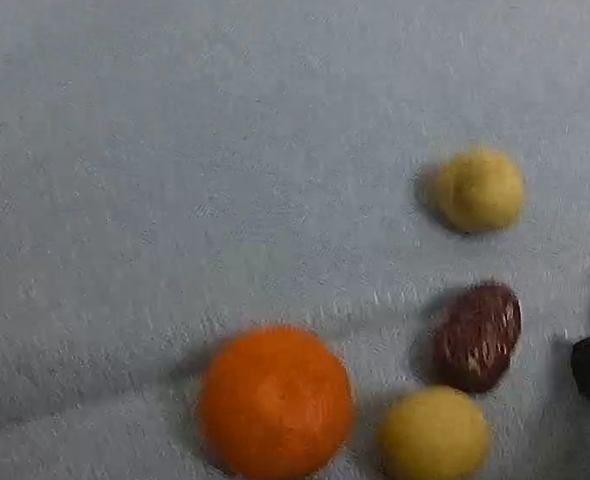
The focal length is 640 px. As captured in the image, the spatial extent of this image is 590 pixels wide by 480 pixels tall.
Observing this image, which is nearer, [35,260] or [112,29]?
[35,260]

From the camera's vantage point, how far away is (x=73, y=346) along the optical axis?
0.498 feet

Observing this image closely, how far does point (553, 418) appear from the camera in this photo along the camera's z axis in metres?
0.160

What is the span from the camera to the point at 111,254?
0.166 meters

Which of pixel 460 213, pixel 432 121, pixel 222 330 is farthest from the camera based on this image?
pixel 432 121

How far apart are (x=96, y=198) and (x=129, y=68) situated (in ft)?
0.171

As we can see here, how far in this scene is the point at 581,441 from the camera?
0.520ft

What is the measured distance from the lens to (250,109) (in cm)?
19.7

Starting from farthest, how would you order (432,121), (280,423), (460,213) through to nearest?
(432,121) > (460,213) > (280,423)

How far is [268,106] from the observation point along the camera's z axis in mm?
198

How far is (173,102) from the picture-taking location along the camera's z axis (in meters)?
0.194

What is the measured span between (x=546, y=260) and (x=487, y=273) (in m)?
0.022

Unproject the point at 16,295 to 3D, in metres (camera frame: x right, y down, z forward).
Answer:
(-0.073, 0.012, 0.156)

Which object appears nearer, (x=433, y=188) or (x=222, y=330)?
(x=222, y=330)

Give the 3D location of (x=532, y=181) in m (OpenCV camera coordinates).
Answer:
(0.078, -0.022, 0.199)

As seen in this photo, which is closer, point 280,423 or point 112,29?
point 280,423

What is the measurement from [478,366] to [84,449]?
0.327 ft

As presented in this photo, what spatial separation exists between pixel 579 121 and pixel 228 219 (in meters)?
0.137

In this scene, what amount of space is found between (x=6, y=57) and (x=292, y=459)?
163 mm

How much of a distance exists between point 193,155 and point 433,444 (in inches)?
4.16

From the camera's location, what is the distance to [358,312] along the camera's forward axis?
16.8cm

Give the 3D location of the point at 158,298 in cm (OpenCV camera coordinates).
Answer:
(-3.5, 1.5, 16.2)

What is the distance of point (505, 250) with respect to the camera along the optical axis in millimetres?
185
